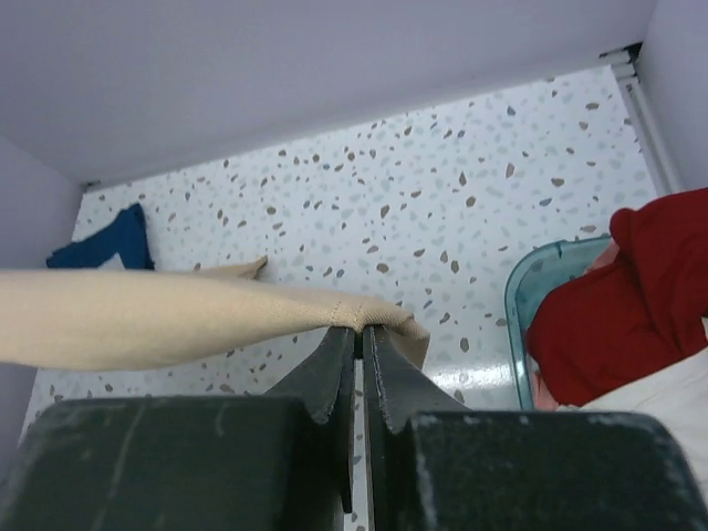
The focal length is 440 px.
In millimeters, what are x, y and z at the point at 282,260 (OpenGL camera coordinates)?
(-139, 21, -756)

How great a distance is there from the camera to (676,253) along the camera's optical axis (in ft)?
1.526

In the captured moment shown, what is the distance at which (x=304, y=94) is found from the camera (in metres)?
0.788

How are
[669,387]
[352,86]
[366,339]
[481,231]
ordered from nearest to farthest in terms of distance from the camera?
[366,339] → [669,387] → [481,231] → [352,86]

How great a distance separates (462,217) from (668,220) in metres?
0.278

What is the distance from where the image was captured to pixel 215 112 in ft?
2.688

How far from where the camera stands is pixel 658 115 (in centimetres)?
66.8

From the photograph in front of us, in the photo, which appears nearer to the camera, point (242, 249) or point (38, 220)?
point (242, 249)

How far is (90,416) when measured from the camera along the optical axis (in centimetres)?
3.3

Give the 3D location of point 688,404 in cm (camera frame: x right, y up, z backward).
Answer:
(32.9, -13.3, -43.4)

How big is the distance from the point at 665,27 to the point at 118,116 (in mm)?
931

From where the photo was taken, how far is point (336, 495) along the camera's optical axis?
2.62 inches

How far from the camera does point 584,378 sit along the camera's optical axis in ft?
1.600

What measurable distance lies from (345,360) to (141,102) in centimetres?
85.9

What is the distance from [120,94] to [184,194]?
20.9cm

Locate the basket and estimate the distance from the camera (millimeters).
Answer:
(511,315), 525 millimeters

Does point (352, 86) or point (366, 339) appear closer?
point (366, 339)

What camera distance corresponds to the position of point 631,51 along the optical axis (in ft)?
2.379
